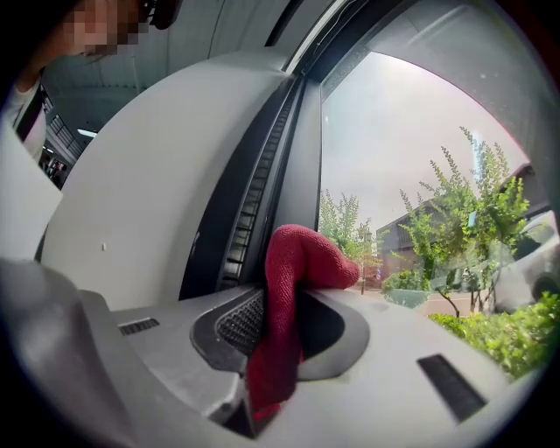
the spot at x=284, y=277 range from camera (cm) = 8.8
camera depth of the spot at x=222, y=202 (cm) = 14.5
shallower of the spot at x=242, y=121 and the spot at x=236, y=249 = spot at x=236, y=249
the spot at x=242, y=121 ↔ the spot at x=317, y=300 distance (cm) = 27.5
